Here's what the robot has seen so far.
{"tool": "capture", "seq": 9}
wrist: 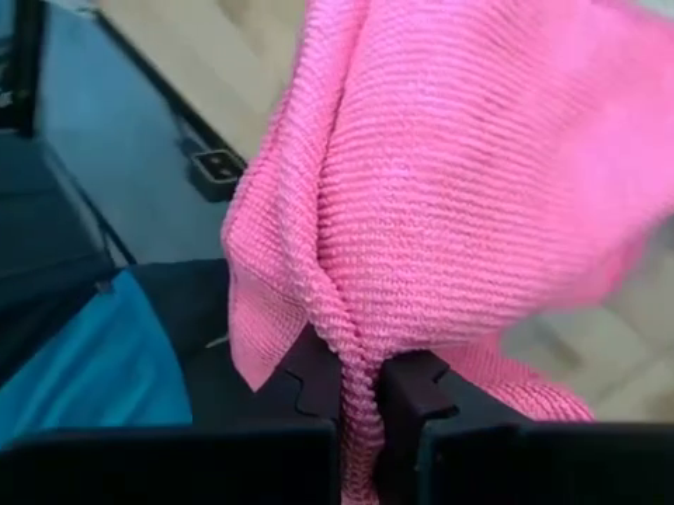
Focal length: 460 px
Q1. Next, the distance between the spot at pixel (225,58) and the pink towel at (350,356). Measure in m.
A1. 0.441 metres

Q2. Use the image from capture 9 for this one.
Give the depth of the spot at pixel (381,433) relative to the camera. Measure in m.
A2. 0.080 metres

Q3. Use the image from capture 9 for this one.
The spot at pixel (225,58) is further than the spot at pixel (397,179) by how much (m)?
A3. 0.357 metres

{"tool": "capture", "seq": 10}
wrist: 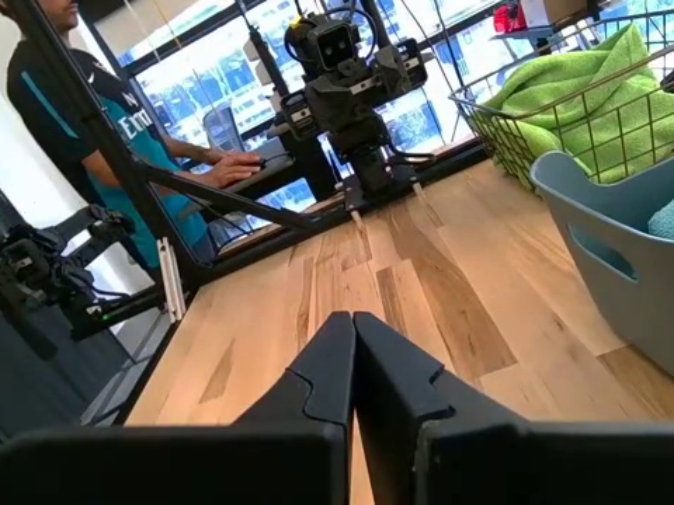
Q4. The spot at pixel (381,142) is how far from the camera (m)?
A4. 0.723 metres

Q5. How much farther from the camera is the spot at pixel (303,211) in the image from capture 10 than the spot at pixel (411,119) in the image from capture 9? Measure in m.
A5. 0.790 metres

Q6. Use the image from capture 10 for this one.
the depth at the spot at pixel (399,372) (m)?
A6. 0.074 metres

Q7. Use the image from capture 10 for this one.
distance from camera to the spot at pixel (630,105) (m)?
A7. 0.486 metres

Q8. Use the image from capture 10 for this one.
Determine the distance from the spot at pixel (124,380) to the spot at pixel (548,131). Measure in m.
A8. 2.862 metres

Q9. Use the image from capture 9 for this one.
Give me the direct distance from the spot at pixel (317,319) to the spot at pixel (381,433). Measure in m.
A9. 0.023 metres

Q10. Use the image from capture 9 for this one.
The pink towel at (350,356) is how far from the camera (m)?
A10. 0.082 metres

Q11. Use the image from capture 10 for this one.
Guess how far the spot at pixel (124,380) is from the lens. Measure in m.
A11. 2.732 metres

